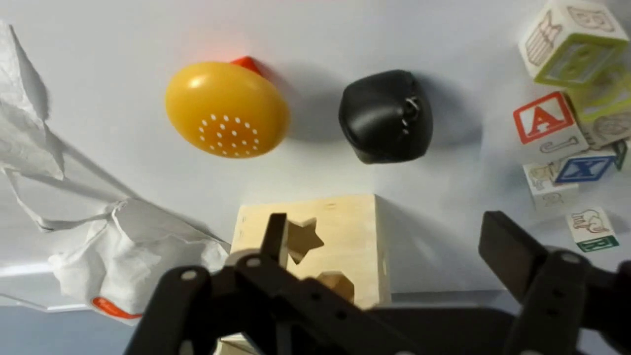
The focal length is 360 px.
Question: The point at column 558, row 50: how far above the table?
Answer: It's 1.3 in up.

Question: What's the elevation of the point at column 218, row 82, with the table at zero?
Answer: Its height is 1.7 in.

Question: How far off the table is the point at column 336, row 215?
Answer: Its height is 0.8 in.

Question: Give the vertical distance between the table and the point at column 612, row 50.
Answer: It's 1.3 in up.

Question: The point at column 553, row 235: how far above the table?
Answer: It's 0.0 in up.

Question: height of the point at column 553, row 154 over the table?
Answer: Its height is 1.3 in.

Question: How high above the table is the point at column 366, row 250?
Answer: It's 2.2 in up.

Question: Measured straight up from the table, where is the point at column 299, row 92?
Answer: It's 0.0 in up.

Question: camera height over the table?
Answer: The camera is at 7.5 in.

